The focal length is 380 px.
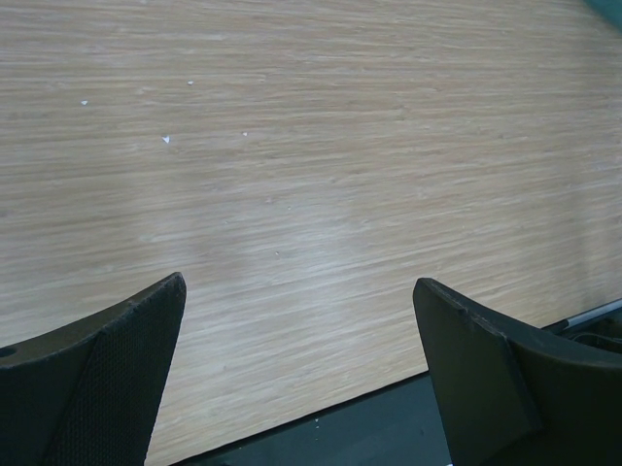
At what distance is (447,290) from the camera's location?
0.402 feet

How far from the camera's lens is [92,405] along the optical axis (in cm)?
8.3

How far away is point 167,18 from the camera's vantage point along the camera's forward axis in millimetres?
311

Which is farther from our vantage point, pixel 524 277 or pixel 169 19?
pixel 524 277

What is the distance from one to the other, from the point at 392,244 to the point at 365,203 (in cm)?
5.2

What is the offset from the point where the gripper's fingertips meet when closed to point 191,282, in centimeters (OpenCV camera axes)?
(-9.7, 2.1, 17.0)

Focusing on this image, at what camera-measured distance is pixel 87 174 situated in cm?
28.9

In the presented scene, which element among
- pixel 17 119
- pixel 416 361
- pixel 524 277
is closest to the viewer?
pixel 17 119

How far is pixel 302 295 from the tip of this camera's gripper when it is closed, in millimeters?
211

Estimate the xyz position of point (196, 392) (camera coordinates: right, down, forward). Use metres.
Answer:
(-0.097, 0.133, 0.321)

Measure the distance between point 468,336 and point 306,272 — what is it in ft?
0.86

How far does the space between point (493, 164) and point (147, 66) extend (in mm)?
380

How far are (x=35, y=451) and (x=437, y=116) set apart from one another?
432 millimetres

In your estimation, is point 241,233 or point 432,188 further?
point 432,188

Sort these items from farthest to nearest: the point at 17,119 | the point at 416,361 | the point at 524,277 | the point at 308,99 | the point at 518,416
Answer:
the point at 524,277
the point at 416,361
the point at 308,99
the point at 17,119
the point at 518,416

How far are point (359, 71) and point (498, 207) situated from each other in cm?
23.0

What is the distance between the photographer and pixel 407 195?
1.321 ft

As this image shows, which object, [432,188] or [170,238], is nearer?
[170,238]

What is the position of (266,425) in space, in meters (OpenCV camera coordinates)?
(-0.041, 0.173, 0.344)

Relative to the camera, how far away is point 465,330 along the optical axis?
103mm

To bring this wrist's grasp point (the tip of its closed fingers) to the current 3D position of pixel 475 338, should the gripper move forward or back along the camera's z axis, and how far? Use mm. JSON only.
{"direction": "back", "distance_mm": 53}

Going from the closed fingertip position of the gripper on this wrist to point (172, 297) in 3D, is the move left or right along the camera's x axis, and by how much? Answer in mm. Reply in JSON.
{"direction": "left", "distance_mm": 45}

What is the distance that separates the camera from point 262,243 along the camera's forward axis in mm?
342

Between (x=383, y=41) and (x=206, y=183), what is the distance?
0.771 ft

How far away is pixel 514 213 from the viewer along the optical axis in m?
0.46

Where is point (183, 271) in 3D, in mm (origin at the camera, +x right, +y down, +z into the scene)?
(-107, 30, 316)

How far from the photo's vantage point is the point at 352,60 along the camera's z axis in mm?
377
